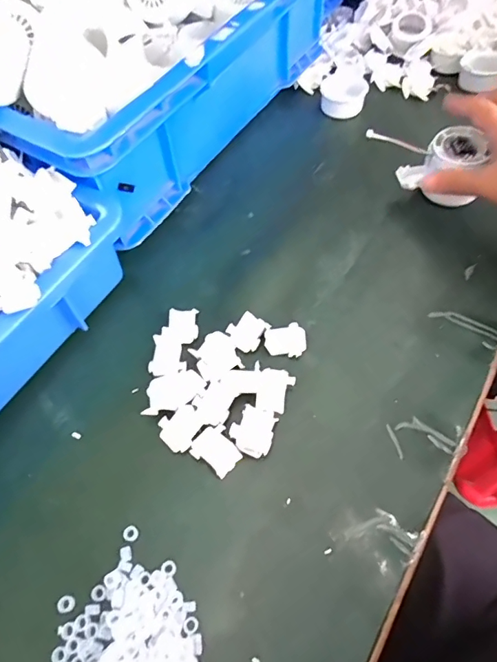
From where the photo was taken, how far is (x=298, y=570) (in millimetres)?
293

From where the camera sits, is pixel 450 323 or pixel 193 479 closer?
pixel 193 479

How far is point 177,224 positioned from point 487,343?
1.006ft

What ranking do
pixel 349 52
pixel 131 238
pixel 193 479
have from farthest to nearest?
1. pixel 349 52
2. pixel 131 238
3. pixel 193 479

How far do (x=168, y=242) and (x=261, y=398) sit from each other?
7.90 inches

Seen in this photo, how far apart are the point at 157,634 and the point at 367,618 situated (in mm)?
126

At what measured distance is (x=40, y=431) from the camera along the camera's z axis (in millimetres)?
360

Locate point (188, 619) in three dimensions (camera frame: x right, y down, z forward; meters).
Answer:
(-0.037, 0.177, 0.279)

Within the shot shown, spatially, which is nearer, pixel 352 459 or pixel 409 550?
pixel 409 550

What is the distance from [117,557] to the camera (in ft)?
0.981

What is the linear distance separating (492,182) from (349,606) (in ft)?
1.097

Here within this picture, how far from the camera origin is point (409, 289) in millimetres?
403

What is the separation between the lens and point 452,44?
550mm

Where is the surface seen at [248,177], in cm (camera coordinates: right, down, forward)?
(0.0, -16.6, 49.3)

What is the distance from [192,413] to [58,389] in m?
0.118

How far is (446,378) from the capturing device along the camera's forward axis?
1.154ft

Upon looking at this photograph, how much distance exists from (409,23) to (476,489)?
0.913 meters

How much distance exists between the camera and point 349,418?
13.50 inches

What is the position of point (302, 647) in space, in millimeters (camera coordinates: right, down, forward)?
(32, 189, 271)

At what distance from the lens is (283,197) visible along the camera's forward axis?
1.581ft

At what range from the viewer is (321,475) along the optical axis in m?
0.324

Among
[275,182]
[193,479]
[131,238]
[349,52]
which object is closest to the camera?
[193,479]
